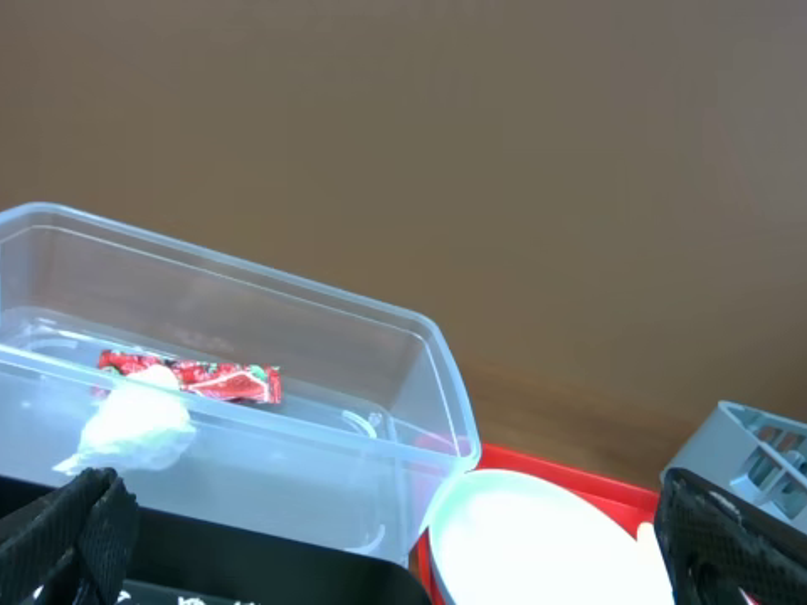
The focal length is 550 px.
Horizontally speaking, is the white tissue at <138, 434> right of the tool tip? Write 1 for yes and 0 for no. 0
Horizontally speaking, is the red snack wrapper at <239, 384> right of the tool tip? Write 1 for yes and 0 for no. 0
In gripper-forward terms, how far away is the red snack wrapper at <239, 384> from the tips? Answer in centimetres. 28.5 cm more.
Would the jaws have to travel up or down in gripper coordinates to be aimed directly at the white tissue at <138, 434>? Go down.
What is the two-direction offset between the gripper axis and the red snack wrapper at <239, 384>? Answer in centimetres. It's 12.3 cm left and 17.2 cm down.
